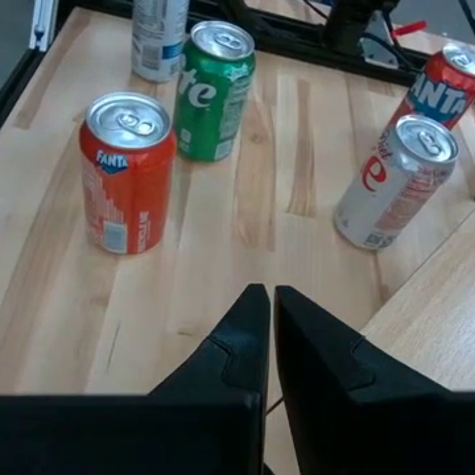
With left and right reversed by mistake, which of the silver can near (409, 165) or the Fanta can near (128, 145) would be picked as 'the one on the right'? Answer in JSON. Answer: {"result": "the Fanta can"}
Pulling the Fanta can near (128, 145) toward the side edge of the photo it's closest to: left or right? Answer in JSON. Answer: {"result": "left"}
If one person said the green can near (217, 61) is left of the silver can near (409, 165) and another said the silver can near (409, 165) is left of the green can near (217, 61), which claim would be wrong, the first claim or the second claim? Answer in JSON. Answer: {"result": "the second claim"}
